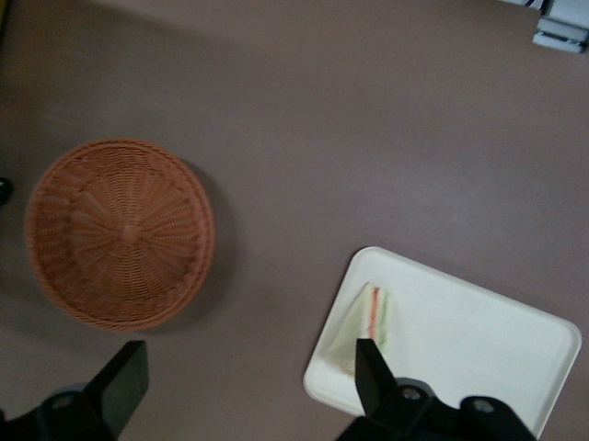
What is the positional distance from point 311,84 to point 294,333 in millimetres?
405

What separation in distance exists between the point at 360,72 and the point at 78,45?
0.47m

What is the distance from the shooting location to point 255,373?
58.9cm

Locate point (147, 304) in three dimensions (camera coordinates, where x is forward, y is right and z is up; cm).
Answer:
(56.3, -23.6, -12.6)

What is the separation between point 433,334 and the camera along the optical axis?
1.866 feet

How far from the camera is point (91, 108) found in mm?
590

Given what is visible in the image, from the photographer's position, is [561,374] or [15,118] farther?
[15,118]

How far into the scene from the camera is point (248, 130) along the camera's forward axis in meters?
0.58

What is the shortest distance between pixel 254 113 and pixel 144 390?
500 mm

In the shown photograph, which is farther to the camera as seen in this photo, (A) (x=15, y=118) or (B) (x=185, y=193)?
(A) (x=15, y=118)

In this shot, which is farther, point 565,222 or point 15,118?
point 15,118

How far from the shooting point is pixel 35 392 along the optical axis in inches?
24.05

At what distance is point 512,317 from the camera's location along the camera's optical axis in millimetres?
561

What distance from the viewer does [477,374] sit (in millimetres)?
567

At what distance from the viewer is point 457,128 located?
0.56m

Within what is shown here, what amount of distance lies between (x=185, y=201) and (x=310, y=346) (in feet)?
1.02

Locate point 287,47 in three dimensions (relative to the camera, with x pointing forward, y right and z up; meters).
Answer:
(0.569, -0.015, 0.285)

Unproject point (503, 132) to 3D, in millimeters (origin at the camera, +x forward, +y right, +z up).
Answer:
(555, 323, 145)

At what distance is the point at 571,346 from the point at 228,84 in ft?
2.24

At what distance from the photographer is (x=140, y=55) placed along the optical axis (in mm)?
583

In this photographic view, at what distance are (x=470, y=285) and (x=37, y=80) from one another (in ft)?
2.58
